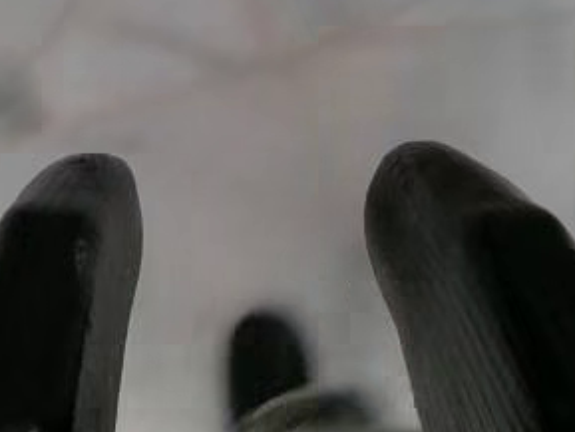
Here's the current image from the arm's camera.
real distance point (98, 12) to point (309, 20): 18.5 cm.
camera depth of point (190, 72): 67.7 cm.
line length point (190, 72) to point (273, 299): 20.0 cm.
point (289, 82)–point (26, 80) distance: 22.4 cm.
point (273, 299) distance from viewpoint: 66.7 cm.
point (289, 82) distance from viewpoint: 68.4 cm.
